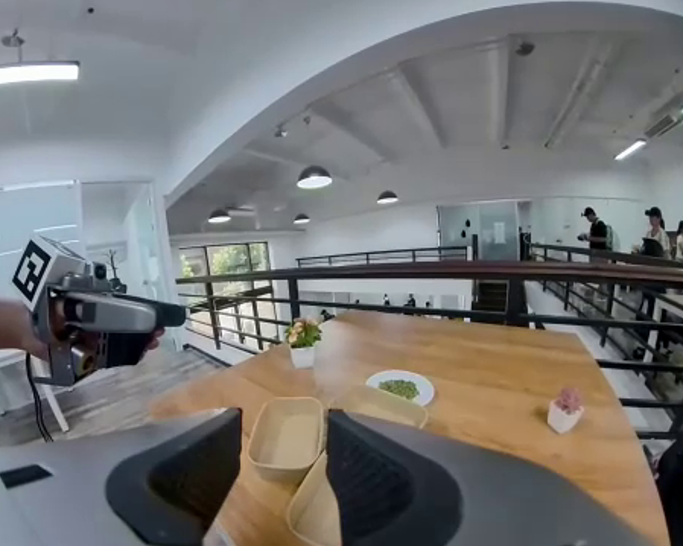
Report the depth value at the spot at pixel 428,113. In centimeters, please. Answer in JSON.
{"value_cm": 395.4}
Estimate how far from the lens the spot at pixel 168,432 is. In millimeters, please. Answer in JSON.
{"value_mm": 57}
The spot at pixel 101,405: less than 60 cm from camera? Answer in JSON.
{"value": false}
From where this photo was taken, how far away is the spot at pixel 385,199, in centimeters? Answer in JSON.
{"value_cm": 588.1}
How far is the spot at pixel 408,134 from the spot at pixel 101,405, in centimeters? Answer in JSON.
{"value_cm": 660.4}
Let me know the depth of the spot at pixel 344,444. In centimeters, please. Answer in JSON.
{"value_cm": 8.2}
